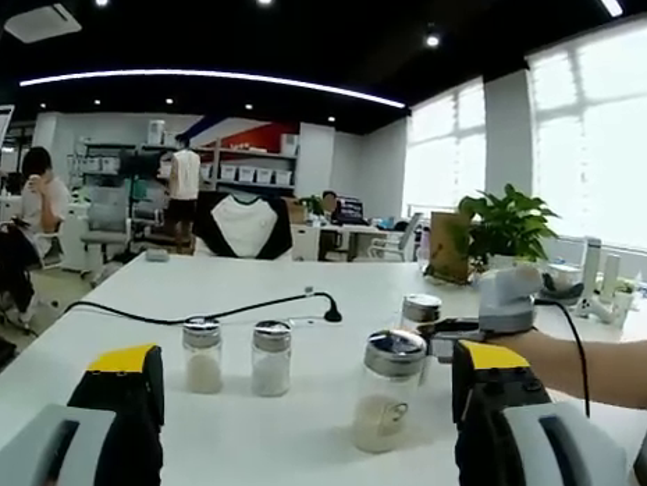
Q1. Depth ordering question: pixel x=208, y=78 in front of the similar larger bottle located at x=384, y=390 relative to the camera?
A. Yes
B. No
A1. B

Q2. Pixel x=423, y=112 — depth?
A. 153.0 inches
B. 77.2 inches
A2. A

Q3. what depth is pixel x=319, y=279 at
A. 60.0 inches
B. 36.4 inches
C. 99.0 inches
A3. B

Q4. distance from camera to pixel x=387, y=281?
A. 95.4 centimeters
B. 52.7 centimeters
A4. A

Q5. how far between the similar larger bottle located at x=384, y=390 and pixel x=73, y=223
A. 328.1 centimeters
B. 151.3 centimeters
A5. A

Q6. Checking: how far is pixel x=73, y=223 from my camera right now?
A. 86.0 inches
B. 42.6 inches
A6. A

